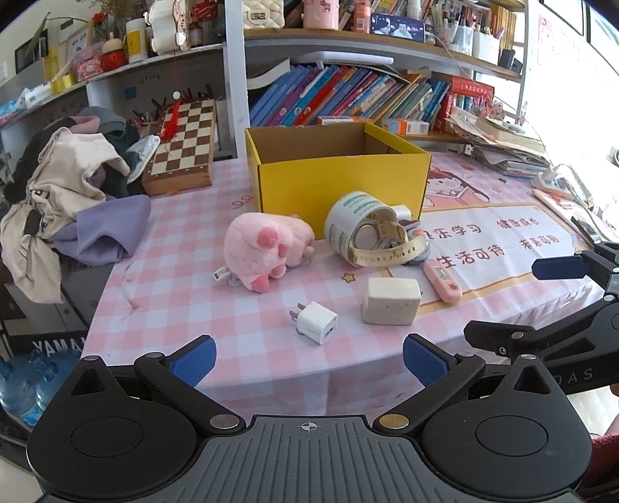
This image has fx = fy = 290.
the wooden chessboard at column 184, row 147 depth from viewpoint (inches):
21.3
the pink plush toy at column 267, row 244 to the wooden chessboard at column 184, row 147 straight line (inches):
16.3
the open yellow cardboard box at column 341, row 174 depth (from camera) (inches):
13.6
